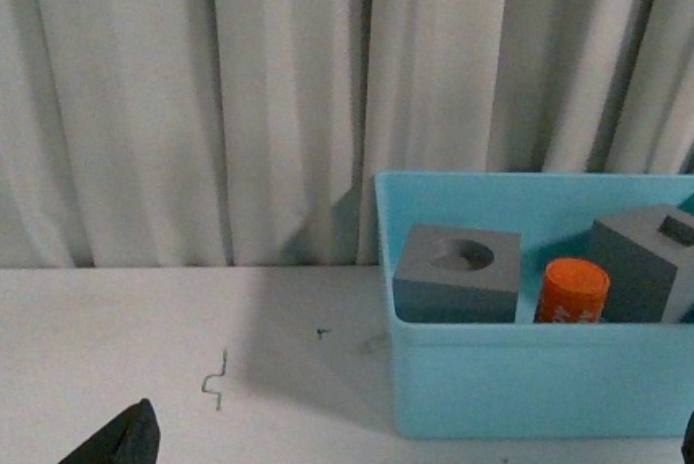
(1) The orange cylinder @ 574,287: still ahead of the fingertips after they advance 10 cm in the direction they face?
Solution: Yep.
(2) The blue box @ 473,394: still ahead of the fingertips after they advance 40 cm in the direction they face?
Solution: Nope.
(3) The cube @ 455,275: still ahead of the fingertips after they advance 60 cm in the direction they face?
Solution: Nope.
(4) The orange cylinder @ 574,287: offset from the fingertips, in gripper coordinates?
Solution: Right by 15.1 cm; down by 16.8 cm; forward by 31.4 cm.
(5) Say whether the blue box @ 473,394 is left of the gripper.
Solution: Nope.
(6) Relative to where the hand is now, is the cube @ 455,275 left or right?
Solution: Right.
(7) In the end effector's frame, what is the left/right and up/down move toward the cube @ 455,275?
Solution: Right by 6.6 cm; down by 16.0 cm.
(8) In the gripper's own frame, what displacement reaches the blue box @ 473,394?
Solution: Right by 7.1 cm; down by 20.6 cm; forward by 24.4 cm.
